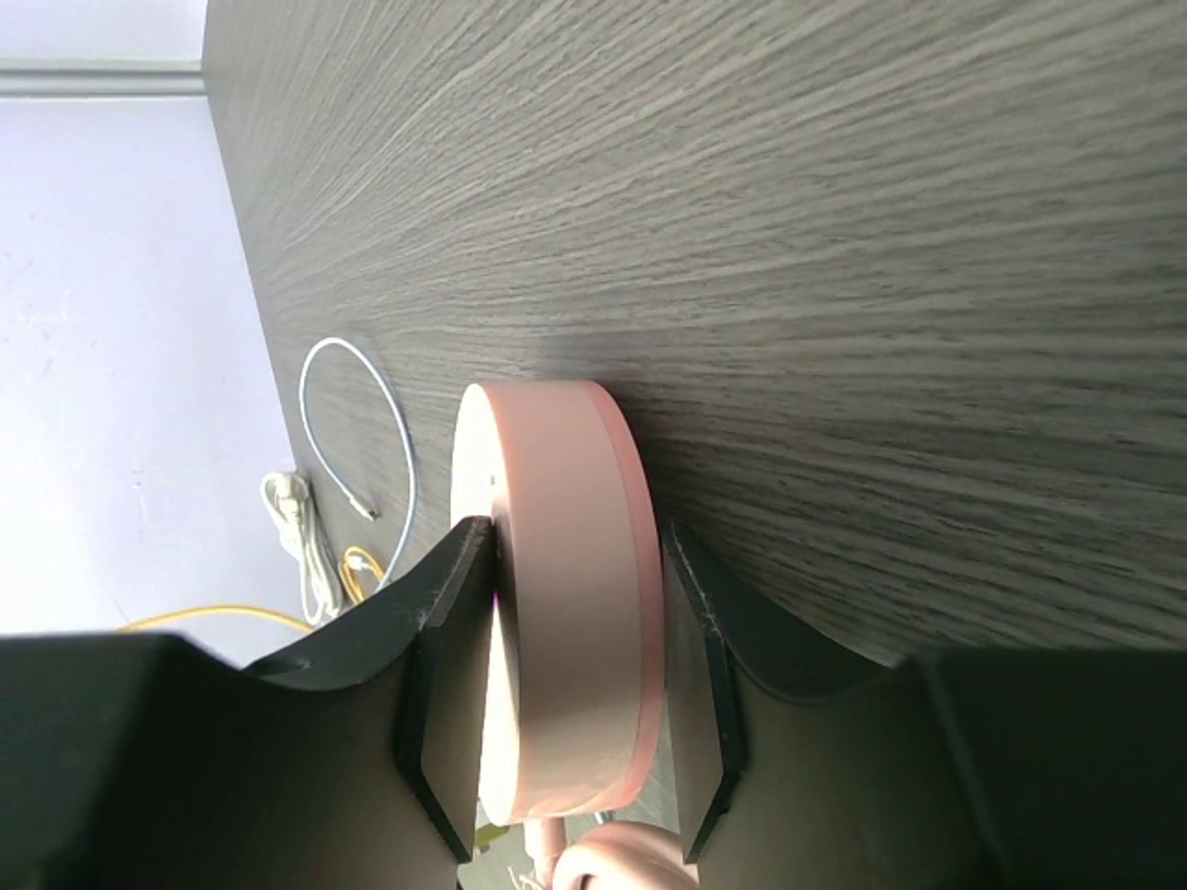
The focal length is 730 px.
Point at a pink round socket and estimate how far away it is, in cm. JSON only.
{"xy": [559, 633], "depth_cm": 12.4}
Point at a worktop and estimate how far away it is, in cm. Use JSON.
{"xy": [835, 279], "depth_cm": 10.8}
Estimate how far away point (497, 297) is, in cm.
21.8
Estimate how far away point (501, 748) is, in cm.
14.5
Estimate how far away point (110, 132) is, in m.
0.767
